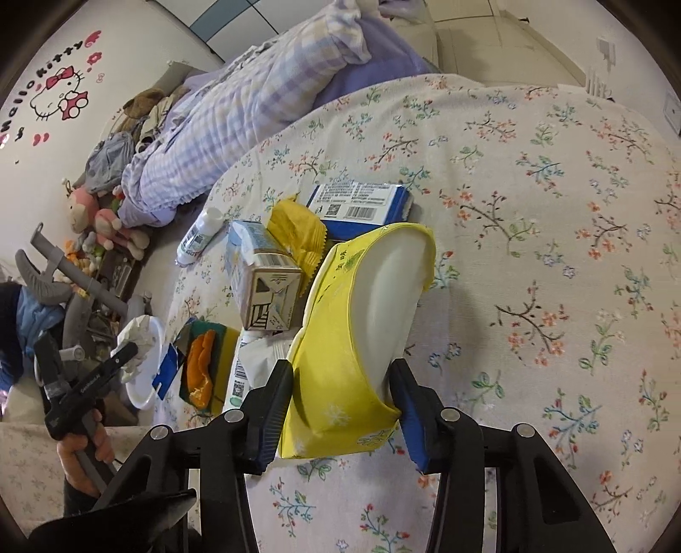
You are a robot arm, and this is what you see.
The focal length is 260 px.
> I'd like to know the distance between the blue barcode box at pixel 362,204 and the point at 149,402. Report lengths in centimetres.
46.2 centimetres
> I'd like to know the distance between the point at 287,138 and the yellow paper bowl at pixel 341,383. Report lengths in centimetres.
35.7 centimetres
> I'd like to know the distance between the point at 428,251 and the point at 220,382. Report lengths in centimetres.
19.8 centimetres
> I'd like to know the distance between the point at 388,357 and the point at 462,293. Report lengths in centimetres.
8.8 centimetres
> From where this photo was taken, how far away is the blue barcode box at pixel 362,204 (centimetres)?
19.6 centimetres
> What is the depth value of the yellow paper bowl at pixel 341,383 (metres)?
0.095 metres
